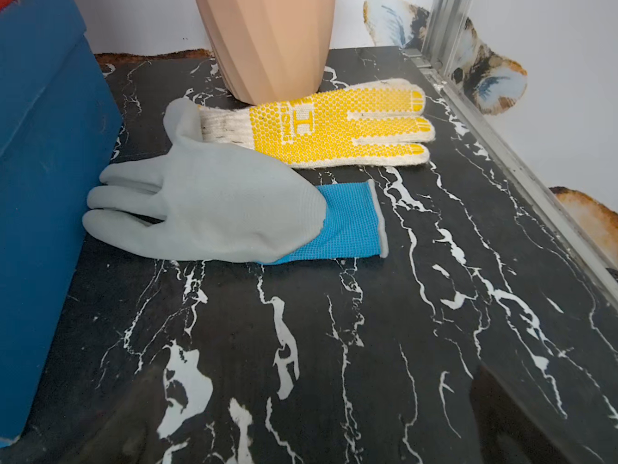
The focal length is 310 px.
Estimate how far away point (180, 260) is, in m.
0.20
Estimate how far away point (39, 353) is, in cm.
16.5
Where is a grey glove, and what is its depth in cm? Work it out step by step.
Position in the image: (237, 208)
Endpoints: (172, 259), (246, 149)
Span in pixels = √((246 − 172)² + (259 − 149)²) = 133 px
True span ≈ 8.4 cm
Distance = focal length × true span ÷ span in pixels = 310 × 8.4 ÷ 133 = 19.6 cm
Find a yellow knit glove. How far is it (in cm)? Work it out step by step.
Position in the image: (357, 125)
Endpoints: (314, 94), (320, 167)
Span in pixels = √((320 − 314)² + (167 − 94)²) = 73 px
True span ≈ 6.5 cm
Distance = focal length × true span ÷ span in pixels = 310 × 6.5 ÷ 73 = 27.6 cm
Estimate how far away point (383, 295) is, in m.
0.20
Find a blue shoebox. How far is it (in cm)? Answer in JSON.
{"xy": [3, 129], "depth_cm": 15.6}
